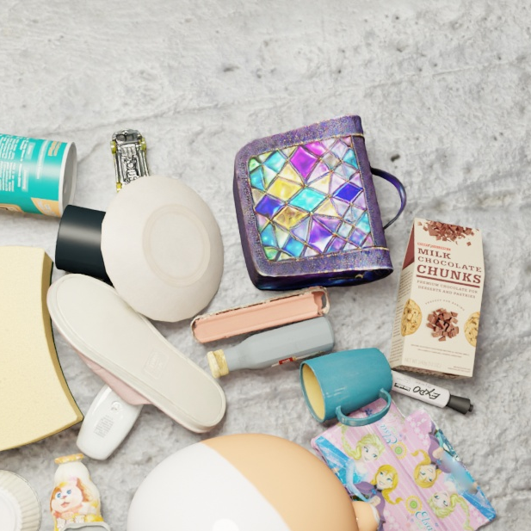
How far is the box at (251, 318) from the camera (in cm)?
102.9
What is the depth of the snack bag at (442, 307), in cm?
106.3
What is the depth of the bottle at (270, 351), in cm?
102.9
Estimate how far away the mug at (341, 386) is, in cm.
102.0
